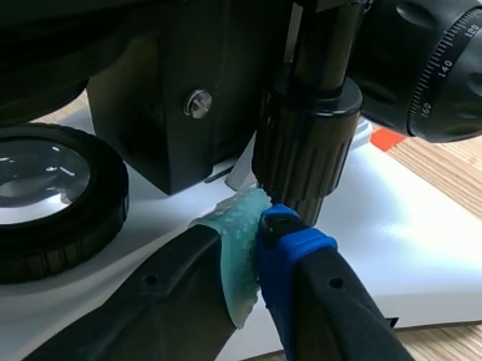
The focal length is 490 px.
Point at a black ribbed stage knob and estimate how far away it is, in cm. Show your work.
Location: (308, 157)
Edge pixels: (268, 91), (358, 120)
Span in pixels = √((358 - 268)² + (120 - 91)²) = 95 px
True span ≈ 2.6 cm
Depth = focal length · true span / span in pixels = 490 · 2.6 / 95 = 13.4 cm
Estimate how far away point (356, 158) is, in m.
0.236
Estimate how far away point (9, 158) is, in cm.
15.5
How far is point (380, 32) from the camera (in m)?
0.153
